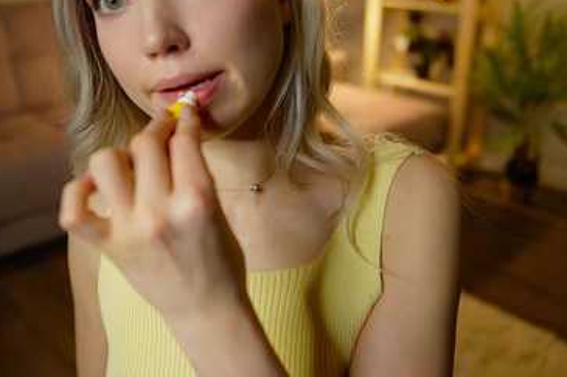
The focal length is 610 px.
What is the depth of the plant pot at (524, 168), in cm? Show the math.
Endpoints: (526, 140), (522, 202)
Actual size ≈ 29.0 cm
Size in the image = √((526 - 522)² + (202 - 140)²) = 62 px
Distance from the camera = focal length × actual size / size in the image = 610 × 29.0 / 62 = 285.3 cm
